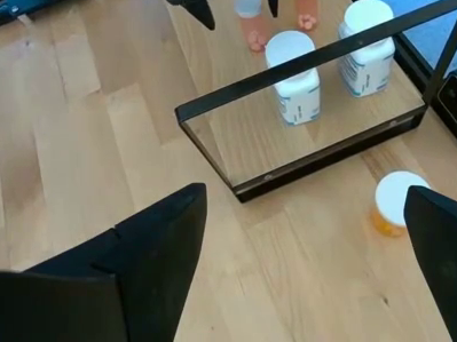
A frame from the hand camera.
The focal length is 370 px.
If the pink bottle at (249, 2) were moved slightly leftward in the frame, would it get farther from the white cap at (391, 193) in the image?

yes

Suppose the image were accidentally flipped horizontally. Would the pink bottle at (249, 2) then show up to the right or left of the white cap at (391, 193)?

right

